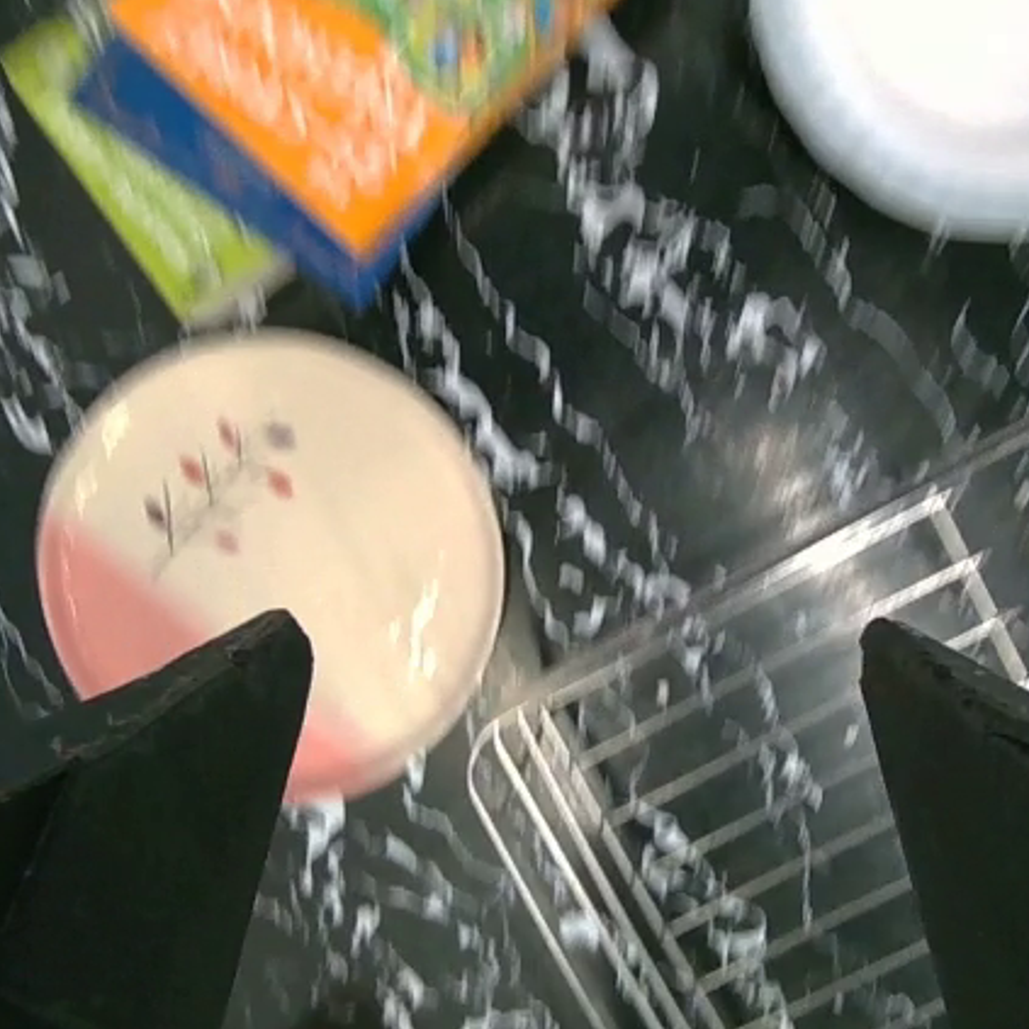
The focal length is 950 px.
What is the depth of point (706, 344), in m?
0.426
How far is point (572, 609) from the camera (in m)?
0.437
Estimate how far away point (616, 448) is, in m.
0.430
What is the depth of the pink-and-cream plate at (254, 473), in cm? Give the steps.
Physical size ≈ 20.9 cm
Edges: (67, 446), (487, 656)
Apparent size = √((487 − 67)² + (656 − 446)²) = 470 px
Distance = focal length × physical size / apparent size = 950 × 20.9 / 470 = 42.2 cm
